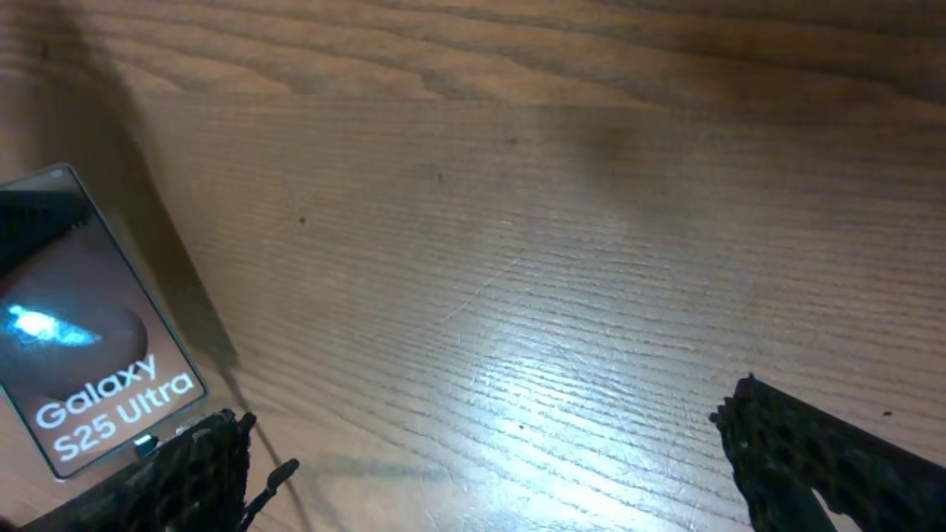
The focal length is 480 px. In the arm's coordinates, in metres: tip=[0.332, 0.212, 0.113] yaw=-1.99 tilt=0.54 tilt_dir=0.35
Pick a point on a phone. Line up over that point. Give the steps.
Phone: at (99, 376)
Going straight down, the gripper lands at: (579, 333)
Gap right in the picture ≈ -0.247 m
Gap up in the picture ≈ -0.035 m
Picture right, in the arm's axes = (cos(yaw), sin(yaw)) = (cos(-1.99), sin(-1.99)) = (-0.407, -0.913)
Picture up, in the arm's axes = (-sin(yaw), cos(yaw)) = (0.913, -0.407)
Move = gap right · picture right + gap up · picture up = -0.247 · (-0.407, -0.913) + (-0.035) · (0.913, -0.407) = (0.069, 0.240) m
New position = tip + move = (0.332, 0.212) + (0.069, 0.240) = (0.401, 0.452) m
Length of the move = √(0.069² + 0.240²) = 0.250 m
Already lined up (within 0.02 m)? 0.250 ≥ 0.02, so no
